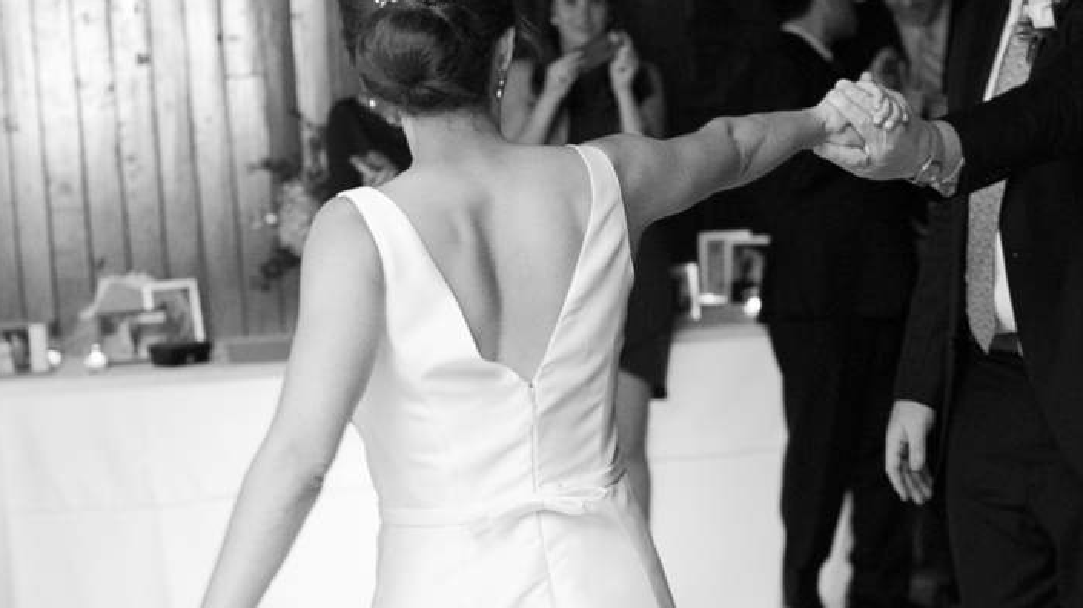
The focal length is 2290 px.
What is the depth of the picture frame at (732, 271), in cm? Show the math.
Opposite edges: (737, 229), (737, 305)
Physical span ~ 24.4 cm
Span in the image = 305 - 229 = 76 px
Depth = focal length * physical span / span in the image = 2290 * 24.4 / 76 = 735.2 cm
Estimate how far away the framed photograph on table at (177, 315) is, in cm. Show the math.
Opposite edges: (170, 279), (182, 344)
Physical span ~ 20.5 cm
Span in the image = sqrt((182 - 170)**2 + (344 - 279)**2) = 66 px
Depth = focal length * physical span / span in the image = 2290 * 20.5 / 66 = 711.3 cm
